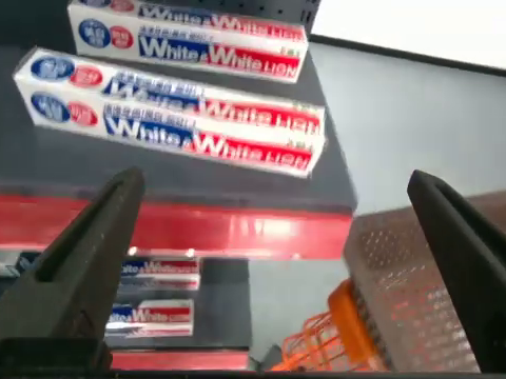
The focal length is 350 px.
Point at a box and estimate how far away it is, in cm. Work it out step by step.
Location: (194, 38)
Opposite edges: (71, 22), (305, 54)
Size in the image = √((305 - 71)² + (54 - 22)²) = 236 px
Physical size ≈ 21.1 cm
Depth = focal length × physical size / size in the image = 350 × 21.1 / 236 = 31.3 cm
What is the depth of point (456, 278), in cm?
9.6
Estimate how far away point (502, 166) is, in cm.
181.9
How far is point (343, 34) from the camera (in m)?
2.086
